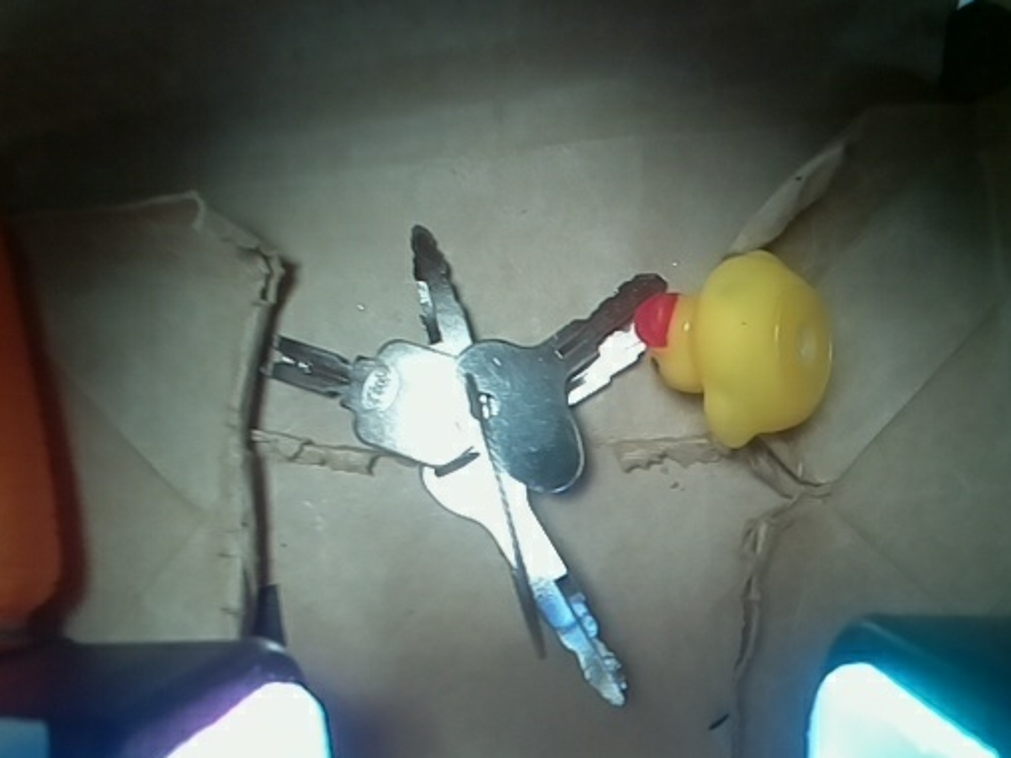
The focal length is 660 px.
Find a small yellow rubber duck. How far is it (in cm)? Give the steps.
Position in the image: (748, 342)
Edge pixels: (673, 388), (825, 308)
Span in pixels = √((825 − 673)² + (388 − 308)²) = 172 px
Real span ≈ 2.9 cm
Distance = focal length × real span / span in pixels = 660 × 2.9 / 172 = 11.1 cm
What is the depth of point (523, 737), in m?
0.135
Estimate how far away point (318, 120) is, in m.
0.139
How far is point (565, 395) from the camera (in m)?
0.133
